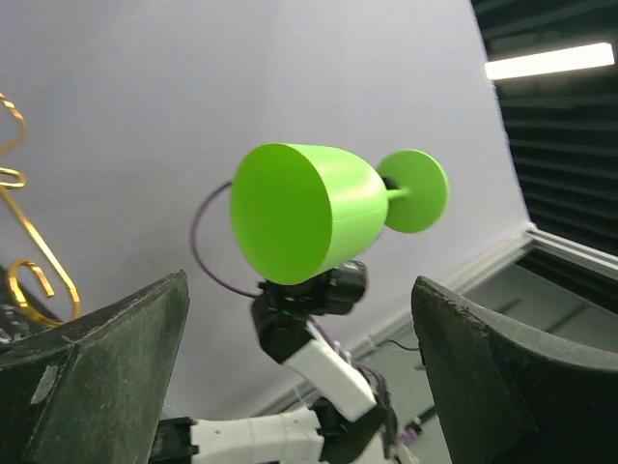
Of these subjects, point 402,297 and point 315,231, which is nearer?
point 315,231

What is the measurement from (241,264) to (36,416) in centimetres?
71.4

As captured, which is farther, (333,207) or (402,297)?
(402,297)

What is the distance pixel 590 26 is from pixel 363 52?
1800 mm

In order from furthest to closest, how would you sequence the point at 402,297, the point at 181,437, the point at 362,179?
the point at 402,297 > the point at 181,437 > the point at 362,179

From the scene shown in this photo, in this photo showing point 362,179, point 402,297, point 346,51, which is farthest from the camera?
point 402,297

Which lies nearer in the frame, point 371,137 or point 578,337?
point 371,137

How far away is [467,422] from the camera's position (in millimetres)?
95

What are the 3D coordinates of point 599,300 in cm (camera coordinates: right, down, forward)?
(218.6, 48.2, 275.0)

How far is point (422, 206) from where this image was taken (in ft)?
1.085

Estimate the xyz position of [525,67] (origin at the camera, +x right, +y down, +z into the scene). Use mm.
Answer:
(1265, -944, 2115)

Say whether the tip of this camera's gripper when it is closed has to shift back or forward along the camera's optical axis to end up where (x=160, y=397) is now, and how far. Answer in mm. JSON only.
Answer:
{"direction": "back", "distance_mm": 29}

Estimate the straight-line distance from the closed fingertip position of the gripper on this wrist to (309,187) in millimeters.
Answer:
68

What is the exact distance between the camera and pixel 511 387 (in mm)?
75

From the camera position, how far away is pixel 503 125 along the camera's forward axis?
8.809ft

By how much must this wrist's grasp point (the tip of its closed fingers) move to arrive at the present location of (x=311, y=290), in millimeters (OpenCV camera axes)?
(13, 49, 313)

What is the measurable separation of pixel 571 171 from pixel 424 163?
2635mm

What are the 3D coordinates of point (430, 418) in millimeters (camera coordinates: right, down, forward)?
(877, 1252, 2565)

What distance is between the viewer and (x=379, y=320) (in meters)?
0.891

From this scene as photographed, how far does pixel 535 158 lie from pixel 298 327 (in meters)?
2.751

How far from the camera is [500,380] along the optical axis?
0.079 meters

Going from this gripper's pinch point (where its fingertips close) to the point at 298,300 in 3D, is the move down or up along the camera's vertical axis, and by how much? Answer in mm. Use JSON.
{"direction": "down", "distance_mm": 61}

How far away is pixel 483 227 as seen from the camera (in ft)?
2.882

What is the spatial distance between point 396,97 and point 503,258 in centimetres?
46.7

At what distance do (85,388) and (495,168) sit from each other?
0.910m

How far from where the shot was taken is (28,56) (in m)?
0.591

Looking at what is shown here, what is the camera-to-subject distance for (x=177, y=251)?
29.03 inches
